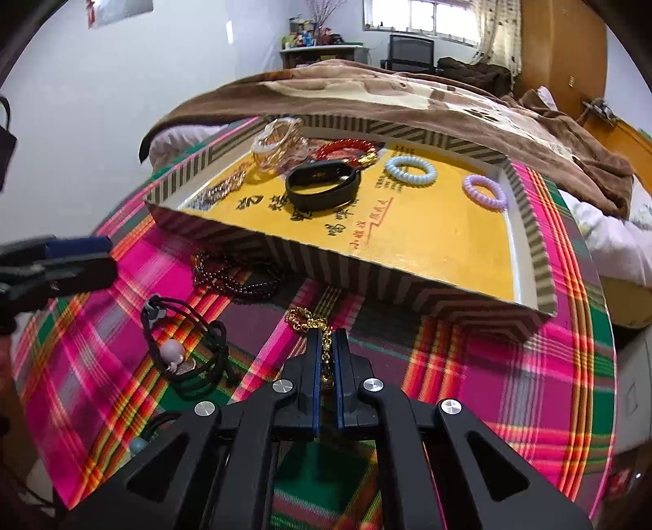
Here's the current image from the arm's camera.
Q: Camera distance of the point at (435, 234)? I need it in cm.
A: 17.6
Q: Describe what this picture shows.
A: A robot gripper holds a gold-coloured chain above a cloth-covered table with an open box of bracelets and some other jewellery on it, with a bed behind.
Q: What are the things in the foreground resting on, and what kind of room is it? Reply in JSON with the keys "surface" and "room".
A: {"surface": "table covered with a multicoloured plaid cloth", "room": "bedroom"}
Q: The spot at (272, 372) vs the spot at (289, 317): is the first one farther from the camera? (yes/no)
A: No
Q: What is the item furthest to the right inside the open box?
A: A lilac coiled band
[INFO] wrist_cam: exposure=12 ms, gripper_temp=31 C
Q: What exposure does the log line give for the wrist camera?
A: The log line gives an exposure of 12 ms.
Q: Now determine: the point at (172, 351) or the spot at (321, 75), which is farther from the camera?
A: spot at (321, 75)
